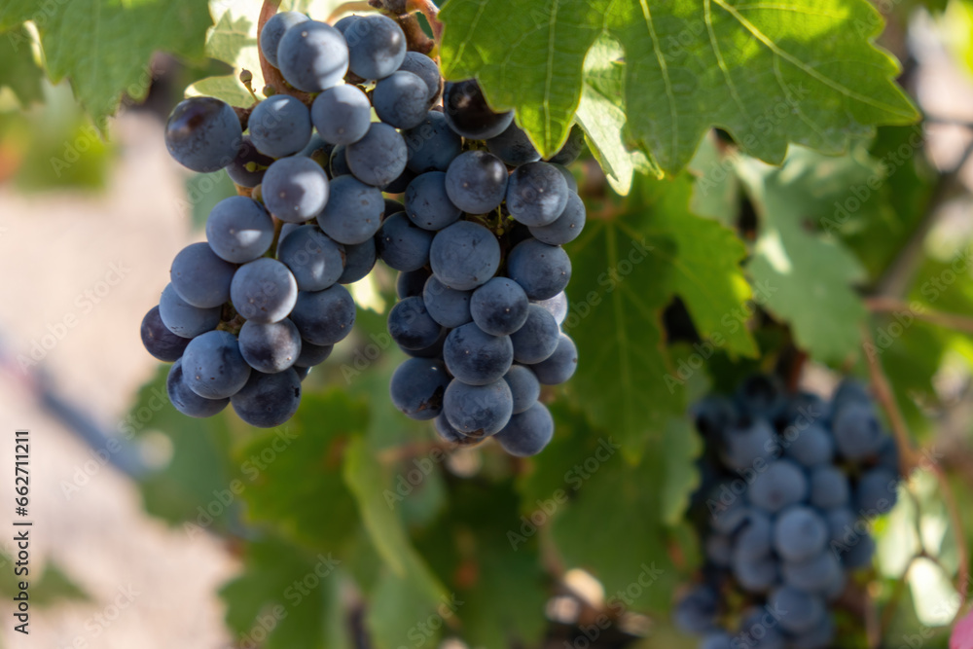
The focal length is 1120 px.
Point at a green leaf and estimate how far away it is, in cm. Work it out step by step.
Pixel: (634, 303)
Edge pixels: (627, 452), (679, 176)
Size in pixels = sqrt((679 - 627)^2 + (452 - 176)^2) = 281 px
Real size ≈ 8.3 cm
Distance from the camera = focal length * real size / size in pixels = 1120 * 8.3 / 281 = 33.1 cm
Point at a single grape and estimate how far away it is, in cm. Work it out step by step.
Pixel: (203, 134)
Edge pixels: (168, 119), (238, 150)
Size in pixels = sqrt((238 - 168)^2 + (150 - 119)^2) = 77 px
Real size ≈ 1.5 cm
Distance from the camera = focal length * real size / size in pixels = 1120 * 1.5 / 77 = 21.8 cm
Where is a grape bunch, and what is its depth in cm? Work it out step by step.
Pixel: (356, 222)
Edge pixels: (165, 136), (574, 346)
Size in pixels = sqrt((574 - 165)^2 + (346 - 136)^2) = 460 px
Real size ≈ 9.5 cm
Distance from the camera = focal length * real size / size in pixels = 1120 * 9.5 / 460 = 23.1 cm
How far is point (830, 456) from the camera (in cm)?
38.1
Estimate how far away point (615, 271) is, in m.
0.330
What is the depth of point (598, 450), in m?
0.382
